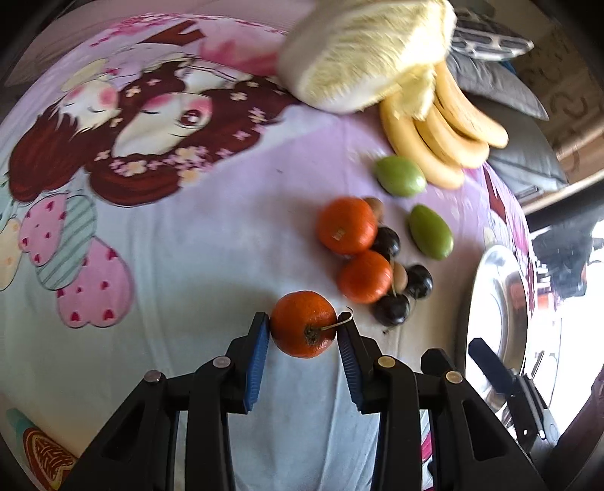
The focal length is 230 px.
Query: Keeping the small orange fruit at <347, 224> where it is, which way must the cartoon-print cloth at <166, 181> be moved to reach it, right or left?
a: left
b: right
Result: b: right
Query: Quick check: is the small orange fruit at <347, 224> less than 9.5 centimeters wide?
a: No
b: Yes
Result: b: Yes
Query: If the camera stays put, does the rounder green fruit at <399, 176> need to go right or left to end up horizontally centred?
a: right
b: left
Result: b: left
